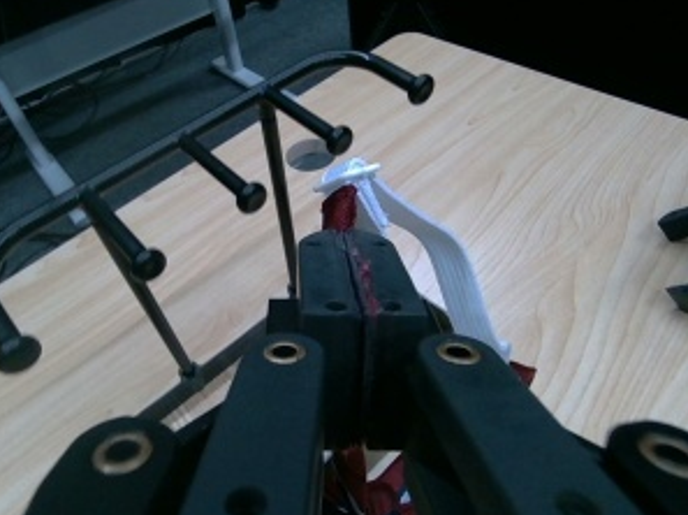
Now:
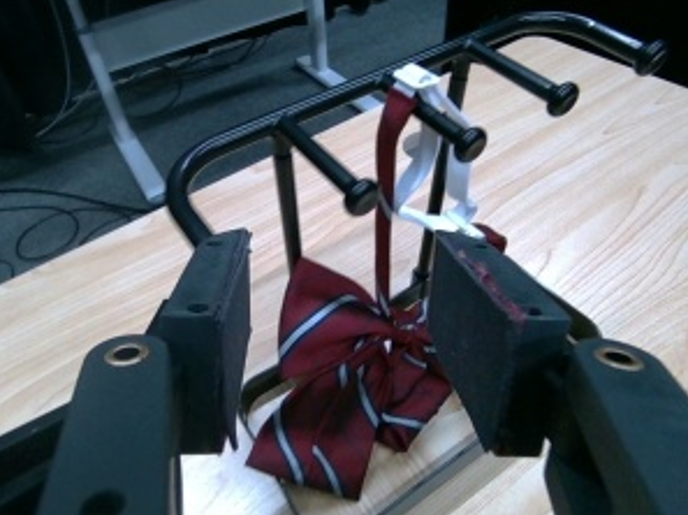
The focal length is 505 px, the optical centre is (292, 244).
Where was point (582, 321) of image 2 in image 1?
[438, 313]
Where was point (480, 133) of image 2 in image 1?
[257, 188]
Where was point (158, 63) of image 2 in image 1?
[69, 82]
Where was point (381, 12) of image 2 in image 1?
[291, 5]
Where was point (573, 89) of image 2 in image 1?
[346, 132]
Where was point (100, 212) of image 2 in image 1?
[27, 242]
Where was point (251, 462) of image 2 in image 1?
hidden
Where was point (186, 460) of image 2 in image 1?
hidden
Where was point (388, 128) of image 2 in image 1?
moved
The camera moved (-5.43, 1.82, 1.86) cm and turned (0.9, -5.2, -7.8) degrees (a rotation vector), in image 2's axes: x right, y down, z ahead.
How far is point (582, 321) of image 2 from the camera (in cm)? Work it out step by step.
Match in image 1: (438, 313)
Lens distortion: small
Without the rotation = (438, 313) rotated by (-0.9, 5.2, 7.8) degrees = (478, 346)
Parallax in x = 478 - 582 = -104 px
Pixels from centre = 478 - 292 = 186 px
Depth = (focal length * move right - pixels from centre * move ahead) / parallax = (505 * (-5.43) - 186 * 1.86) / (-104) = (-2742.15 - 345.96) / (-104) = -3088.11 / (-104) = 29.7 cm
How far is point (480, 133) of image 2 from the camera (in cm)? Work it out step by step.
Match in image 1: (257, 188)
Lens distortion: small
Without the rotation = (257, 188) rotated by (-0.9, 5.2, 7.8) degrees = (310, 195)
Parallax in x = 310 - 480 = -170 px
Pixels from centre = 310 - 292 = 18 px
Depth = (focal length * move right - pixels from centre * move ahead) / parallax = (505 * (-5.43) - 18 * 1.86) / (-170) = (-2742.15 - 33.48) / (-170) = -2775.63 / (-170) = 16.3 cm
